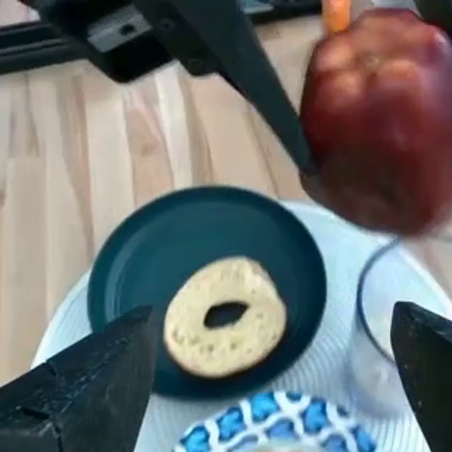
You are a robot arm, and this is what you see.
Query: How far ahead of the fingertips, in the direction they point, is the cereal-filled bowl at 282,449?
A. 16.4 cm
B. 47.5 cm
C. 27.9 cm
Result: A.
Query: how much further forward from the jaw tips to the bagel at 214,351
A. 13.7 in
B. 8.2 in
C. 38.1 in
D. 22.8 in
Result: B.
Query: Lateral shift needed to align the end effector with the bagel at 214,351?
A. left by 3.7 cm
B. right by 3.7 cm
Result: A.
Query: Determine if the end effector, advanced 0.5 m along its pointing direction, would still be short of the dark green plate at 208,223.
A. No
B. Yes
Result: A.
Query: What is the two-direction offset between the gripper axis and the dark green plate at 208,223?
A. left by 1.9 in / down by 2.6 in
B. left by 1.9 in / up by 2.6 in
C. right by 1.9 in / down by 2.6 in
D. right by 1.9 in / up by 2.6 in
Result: A.
